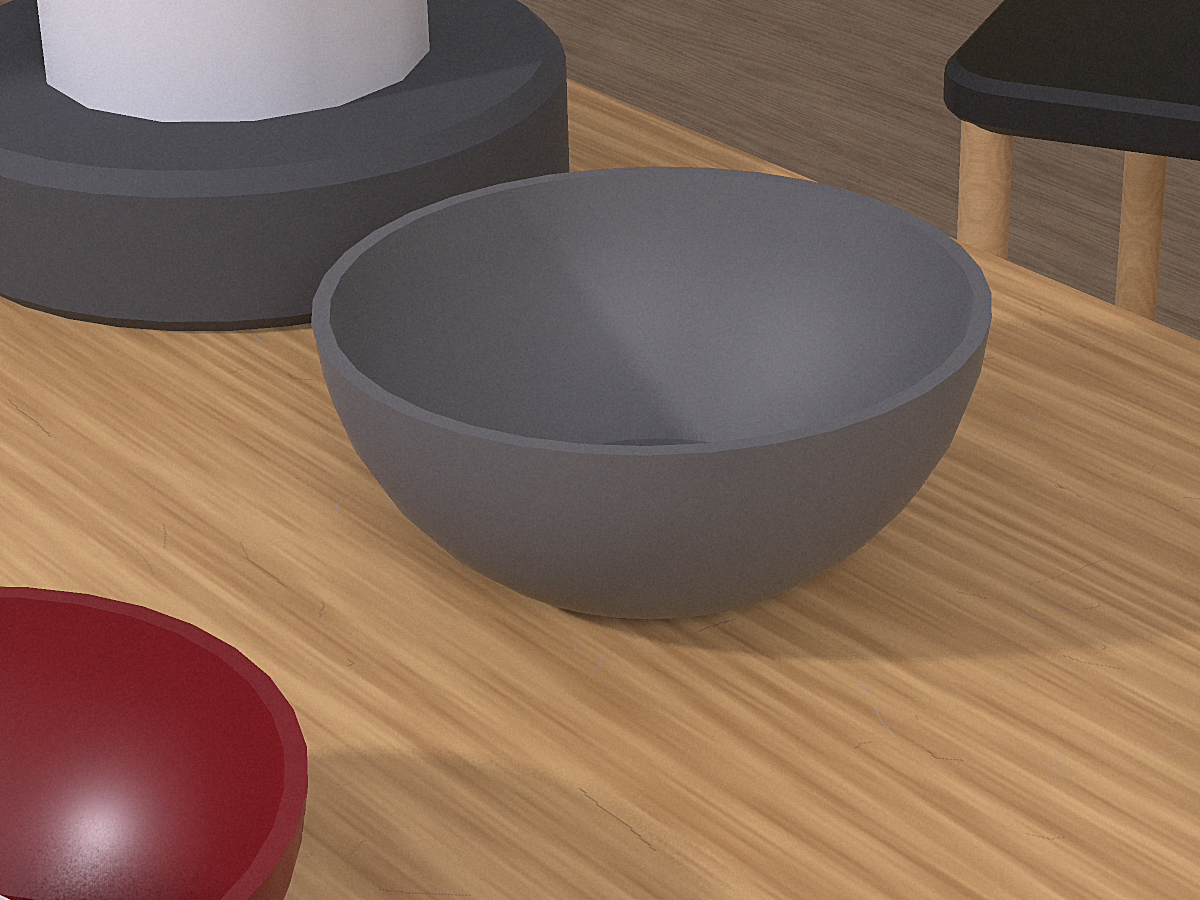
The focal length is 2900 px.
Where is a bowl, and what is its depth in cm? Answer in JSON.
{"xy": [652, 361], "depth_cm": 53.4}
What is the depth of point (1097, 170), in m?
2.60
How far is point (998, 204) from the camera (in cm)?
156.5
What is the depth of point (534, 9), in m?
3.03
